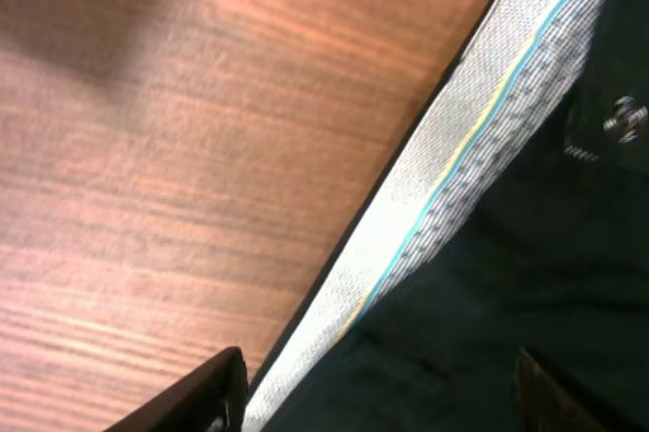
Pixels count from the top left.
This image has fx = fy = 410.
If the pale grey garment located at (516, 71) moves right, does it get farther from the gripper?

Yes

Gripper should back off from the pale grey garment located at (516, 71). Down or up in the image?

Down

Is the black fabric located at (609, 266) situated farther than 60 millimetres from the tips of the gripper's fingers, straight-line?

Yes

